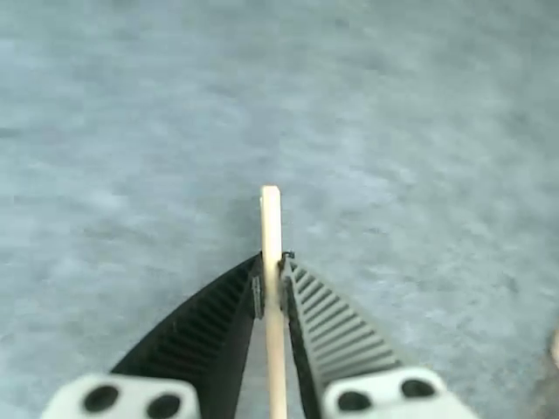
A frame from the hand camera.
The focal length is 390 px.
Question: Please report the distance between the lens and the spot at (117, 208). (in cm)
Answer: 13.0 cm.

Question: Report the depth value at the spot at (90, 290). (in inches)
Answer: 5.6 in or so.

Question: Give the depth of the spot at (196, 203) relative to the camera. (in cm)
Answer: It's roughly 12.9 cm from the lens.

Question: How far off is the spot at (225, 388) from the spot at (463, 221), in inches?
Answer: roughly 3.5 in

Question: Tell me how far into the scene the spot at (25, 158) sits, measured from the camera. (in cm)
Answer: About 12.4 cm from the camera.

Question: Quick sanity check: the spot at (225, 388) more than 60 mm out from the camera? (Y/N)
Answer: Y

